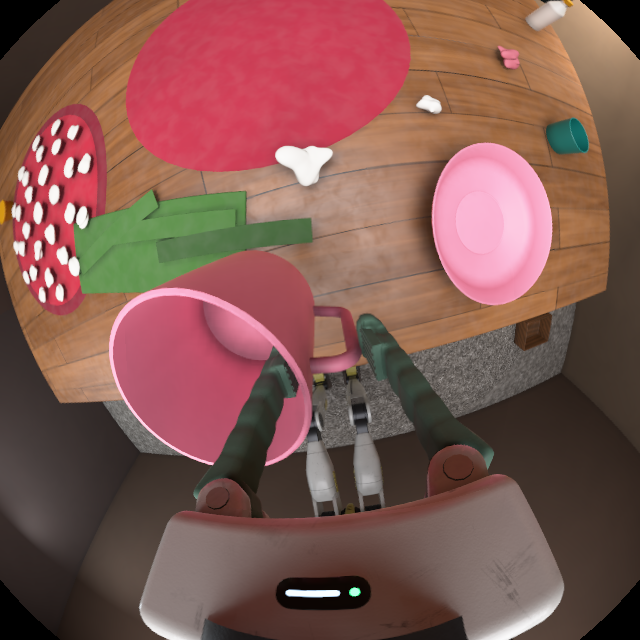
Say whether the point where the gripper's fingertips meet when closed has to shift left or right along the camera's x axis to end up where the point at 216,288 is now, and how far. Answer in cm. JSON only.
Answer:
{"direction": "left", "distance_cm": 6.2}

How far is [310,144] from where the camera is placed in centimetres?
40.5

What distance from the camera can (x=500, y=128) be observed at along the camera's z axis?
1.174ft

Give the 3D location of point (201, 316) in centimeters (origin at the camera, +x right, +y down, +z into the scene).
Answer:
(-14.8, -0.4, 28.6)

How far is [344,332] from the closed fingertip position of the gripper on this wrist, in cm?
2.4

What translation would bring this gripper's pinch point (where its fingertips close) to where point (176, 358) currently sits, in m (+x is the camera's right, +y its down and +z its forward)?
(-0.154, 0.022, 0.047)

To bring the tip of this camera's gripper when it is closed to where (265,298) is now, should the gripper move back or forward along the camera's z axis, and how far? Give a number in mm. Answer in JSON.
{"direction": "back", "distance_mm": 29}

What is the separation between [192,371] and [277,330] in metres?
0.166

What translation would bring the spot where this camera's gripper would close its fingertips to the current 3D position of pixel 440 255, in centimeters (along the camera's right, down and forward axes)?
(21.1, -13.4, 22.8)

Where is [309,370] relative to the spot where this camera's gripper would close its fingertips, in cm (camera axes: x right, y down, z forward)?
(-1.4, 1.4, -2.4)

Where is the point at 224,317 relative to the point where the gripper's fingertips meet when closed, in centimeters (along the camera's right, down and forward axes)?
(-12.7, -2.0, 12.0)

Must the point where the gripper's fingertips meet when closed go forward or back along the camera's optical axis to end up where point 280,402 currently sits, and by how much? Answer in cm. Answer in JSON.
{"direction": "back", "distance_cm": 4.2}

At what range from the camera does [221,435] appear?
0.197 m

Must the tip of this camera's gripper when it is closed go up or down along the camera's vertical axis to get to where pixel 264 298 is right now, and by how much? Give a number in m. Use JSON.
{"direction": "up", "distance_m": 0.030}

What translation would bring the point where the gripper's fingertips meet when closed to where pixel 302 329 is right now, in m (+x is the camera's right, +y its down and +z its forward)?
(-0.019, -0.010, -0.006)

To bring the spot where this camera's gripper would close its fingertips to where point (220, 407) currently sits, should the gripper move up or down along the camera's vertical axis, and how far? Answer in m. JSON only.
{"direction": "down", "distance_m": 0.072}

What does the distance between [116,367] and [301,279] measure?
0.193m

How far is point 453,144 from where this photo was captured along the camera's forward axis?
39.2cm

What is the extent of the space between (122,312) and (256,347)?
20.3 centimetres

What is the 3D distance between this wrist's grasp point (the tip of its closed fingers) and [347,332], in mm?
21
